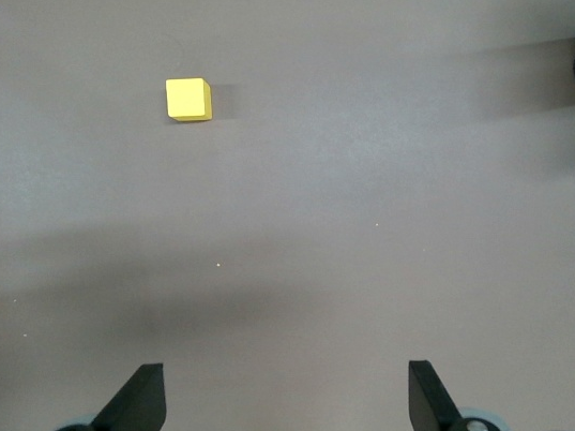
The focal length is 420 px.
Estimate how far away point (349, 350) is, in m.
0.638
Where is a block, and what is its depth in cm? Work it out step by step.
Position in the image: (188, 100)
Edge pixels: (166, 101), (211, 98)
Size in the image = √((211 - 166)² + (101 - 98)²) = 45 px
Real size ≈ 5.9 cm
Distance from the camera = focal length · real size / size in the image = 420 · 5.9 / 45 = 55.1 cm
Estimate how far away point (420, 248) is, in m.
0.627
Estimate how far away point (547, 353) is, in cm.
64.7
